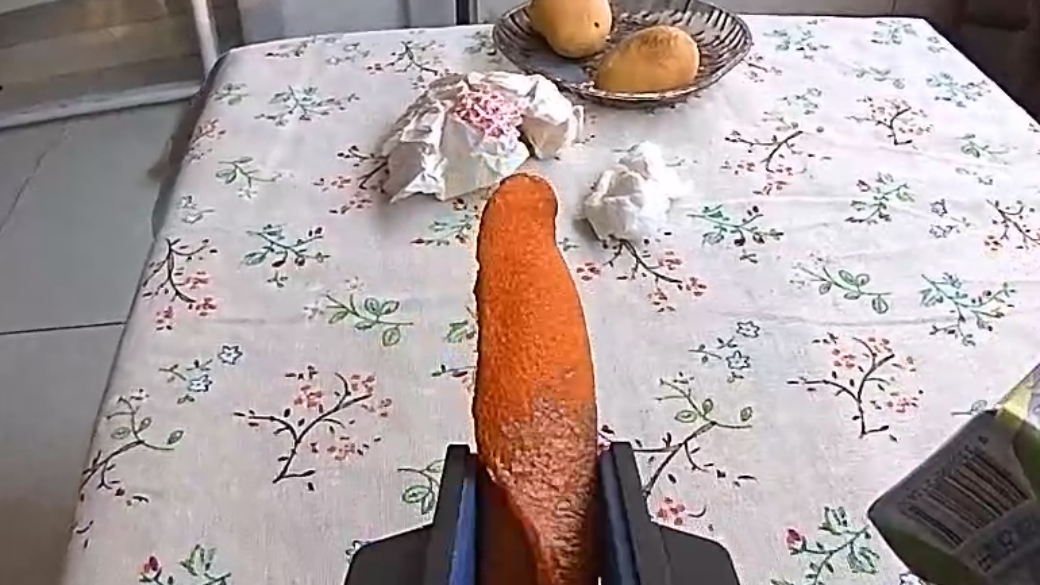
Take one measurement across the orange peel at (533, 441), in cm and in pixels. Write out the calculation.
Actual span ≈ 1.8 cm
Edges: (475, 442), (600, 440)
Span in pixels = sqrt((600 - 475)^2 + (442 - 440)^2) = 125 px
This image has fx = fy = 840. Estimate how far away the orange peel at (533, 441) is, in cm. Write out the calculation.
Depth = focal length * actual span / span in pixels = 840 * 1.8 / 125 = 12.1 cm
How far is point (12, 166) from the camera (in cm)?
122.7
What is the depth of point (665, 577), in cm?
8.7
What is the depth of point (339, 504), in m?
0.252
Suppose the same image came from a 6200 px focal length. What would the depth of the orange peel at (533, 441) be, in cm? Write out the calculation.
Depth = focal length * actual span / span in pixels = 6200 * 1.8 / 125 = 89.3 cm
